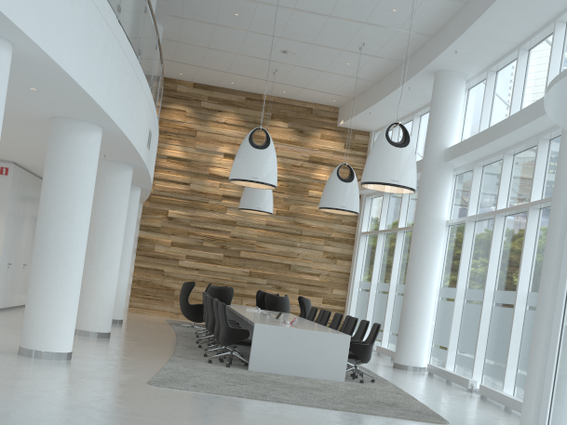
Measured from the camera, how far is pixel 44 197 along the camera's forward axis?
10.8m

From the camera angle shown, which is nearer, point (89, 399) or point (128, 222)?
point (89, 399)

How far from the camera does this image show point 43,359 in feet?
34.5

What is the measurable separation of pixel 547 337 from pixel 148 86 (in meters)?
8.03

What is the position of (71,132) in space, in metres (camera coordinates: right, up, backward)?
(-2.70, 1.00, -10.79)

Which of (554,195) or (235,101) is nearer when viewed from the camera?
(554,195)

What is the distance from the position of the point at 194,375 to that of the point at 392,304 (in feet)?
34.4

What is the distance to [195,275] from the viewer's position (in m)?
23.5

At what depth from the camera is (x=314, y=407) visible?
9435 mm

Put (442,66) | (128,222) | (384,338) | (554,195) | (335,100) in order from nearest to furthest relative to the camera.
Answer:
(554,195)
(442,66)
(128,222)
(384,338)
(335,100)

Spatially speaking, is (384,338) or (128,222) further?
(384,338)

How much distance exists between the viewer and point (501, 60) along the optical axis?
1561 centimetres

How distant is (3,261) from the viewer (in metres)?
17.3

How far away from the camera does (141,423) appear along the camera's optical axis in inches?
279

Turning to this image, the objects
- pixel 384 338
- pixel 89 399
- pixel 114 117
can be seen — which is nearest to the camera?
pixel 89 399

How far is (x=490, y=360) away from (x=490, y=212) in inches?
106

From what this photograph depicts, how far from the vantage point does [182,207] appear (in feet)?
77.7

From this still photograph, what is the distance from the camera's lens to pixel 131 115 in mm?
11879

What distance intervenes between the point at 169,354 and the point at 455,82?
8156mm

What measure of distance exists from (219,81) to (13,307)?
856 cm

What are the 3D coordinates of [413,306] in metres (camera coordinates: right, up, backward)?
(2.64, -1.90, -16.57)

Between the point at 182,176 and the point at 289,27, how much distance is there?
734 centimetres

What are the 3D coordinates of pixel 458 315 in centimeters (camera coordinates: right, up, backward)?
(342, -201, -1589)
